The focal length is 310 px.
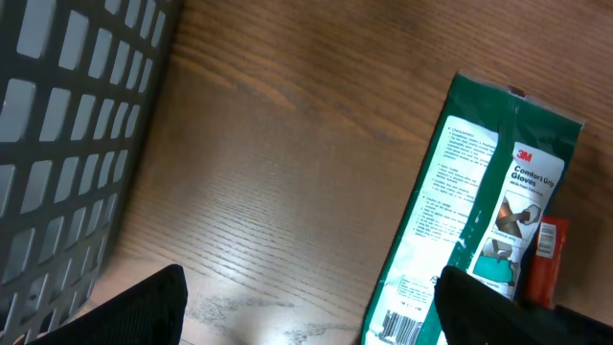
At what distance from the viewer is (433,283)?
29.8cm

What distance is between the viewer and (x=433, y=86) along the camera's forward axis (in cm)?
29.5

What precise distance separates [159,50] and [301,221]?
19.3 centimetres

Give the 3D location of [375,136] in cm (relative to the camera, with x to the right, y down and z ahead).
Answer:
(6.4, -3.5, 29.7)

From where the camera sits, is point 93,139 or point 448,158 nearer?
point 93,139

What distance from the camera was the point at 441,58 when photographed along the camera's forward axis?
29.3cm

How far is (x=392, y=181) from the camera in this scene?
0.301m

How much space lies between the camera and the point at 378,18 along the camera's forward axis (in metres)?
0.287

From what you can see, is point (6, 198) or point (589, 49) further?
point (589, 49)

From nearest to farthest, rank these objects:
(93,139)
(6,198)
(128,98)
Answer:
(6,198) < (93,139) < (128,98)

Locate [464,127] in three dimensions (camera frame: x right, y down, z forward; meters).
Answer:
(0.145, -0.042, 0.291)

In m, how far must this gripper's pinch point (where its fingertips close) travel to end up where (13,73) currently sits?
0.136

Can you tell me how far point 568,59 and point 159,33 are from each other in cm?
37.1

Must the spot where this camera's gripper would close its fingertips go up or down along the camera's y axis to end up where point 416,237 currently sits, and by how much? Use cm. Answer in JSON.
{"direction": "down", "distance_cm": 2.8}

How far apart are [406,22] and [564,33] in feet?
0.506

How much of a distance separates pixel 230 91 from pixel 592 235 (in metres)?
0.389

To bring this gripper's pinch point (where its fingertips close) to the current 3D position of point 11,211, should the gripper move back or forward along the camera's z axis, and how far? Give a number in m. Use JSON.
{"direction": "forward", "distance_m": 0.044}

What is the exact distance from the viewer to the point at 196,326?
0.308 m

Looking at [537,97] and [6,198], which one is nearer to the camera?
[6,198]

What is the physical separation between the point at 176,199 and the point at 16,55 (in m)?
0.192

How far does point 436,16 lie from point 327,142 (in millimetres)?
156

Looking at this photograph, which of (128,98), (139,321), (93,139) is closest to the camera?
(139,321)

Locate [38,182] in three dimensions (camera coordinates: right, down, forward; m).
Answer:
(-0.133, 0.005, 0.151)

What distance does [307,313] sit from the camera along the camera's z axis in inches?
12.23

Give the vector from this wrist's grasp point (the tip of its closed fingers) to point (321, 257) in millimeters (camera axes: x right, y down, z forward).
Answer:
(13, 49, 210)

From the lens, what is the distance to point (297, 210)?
30.1 cm

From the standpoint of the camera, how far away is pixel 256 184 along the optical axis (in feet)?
0.974
